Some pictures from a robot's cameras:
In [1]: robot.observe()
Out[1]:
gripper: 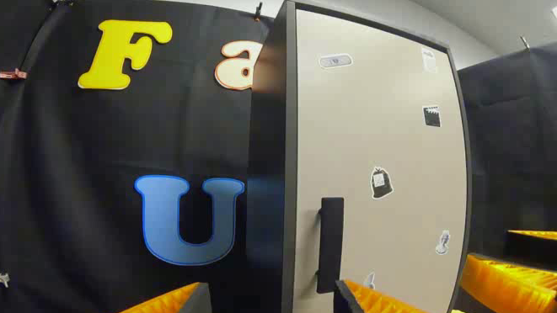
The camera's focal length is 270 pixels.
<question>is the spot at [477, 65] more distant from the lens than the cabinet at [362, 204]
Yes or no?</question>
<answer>yes</answer>
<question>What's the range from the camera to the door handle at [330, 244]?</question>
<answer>0.320 m</answer>
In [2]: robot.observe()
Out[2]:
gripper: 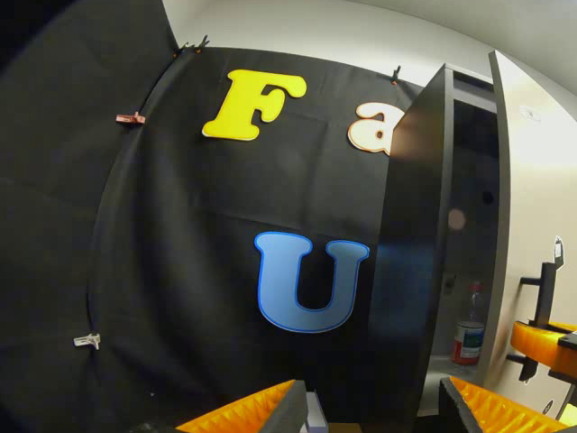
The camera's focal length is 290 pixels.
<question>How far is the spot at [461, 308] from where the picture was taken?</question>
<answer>0.566 m</answer>
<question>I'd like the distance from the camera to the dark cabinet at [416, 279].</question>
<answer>0.376 m</answer>
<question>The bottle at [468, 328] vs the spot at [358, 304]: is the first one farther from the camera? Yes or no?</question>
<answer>no</answer>
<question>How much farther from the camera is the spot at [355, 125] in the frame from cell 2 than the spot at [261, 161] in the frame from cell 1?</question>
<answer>0.384 m</answer>
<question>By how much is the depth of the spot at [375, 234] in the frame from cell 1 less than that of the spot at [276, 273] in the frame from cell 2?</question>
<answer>0.396 m</answer>
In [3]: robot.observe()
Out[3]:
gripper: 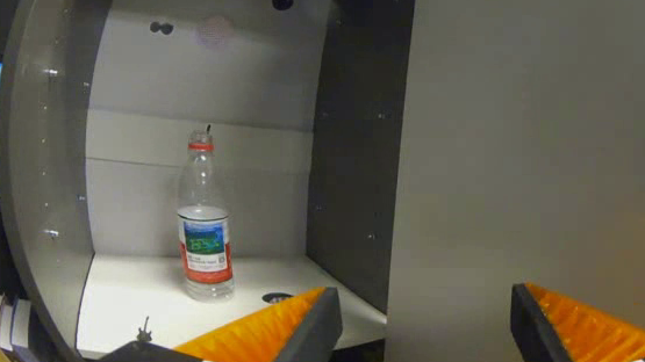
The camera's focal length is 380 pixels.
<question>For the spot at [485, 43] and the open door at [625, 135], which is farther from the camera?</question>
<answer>the spot at [485, 43]</answer>
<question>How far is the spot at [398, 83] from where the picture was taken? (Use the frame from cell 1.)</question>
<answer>0.417 m</answer>
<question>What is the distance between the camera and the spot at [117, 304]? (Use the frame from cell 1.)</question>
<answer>0.590 m</answer>
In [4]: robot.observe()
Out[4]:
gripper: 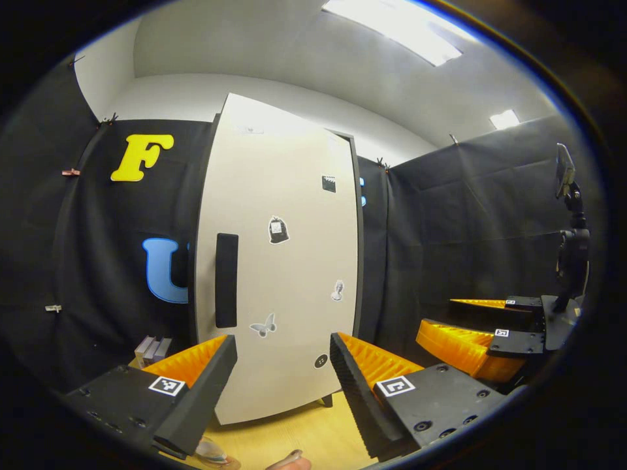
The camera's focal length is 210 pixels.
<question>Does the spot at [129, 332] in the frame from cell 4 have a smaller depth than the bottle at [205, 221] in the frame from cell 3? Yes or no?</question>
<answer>no</answer>
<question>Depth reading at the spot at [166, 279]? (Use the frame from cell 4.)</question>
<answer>0.655 m</answer>
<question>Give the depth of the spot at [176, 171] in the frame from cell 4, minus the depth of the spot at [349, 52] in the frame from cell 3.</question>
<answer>0.275 m</answer>
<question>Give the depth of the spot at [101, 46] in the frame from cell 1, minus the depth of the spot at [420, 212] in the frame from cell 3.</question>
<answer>0.369 m</answer>
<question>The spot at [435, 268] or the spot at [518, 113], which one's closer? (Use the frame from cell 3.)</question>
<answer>the spot at [518, 113]</answer>
